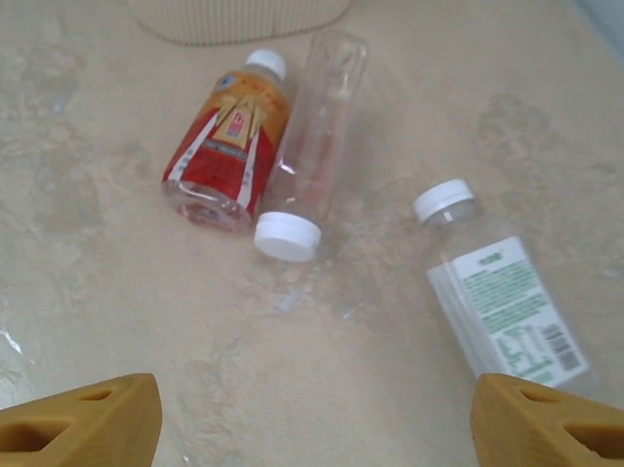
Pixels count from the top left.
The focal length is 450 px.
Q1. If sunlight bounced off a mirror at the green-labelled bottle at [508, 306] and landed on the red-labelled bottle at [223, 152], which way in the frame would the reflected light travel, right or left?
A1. left

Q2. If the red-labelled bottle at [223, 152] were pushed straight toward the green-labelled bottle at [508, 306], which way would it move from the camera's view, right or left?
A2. right

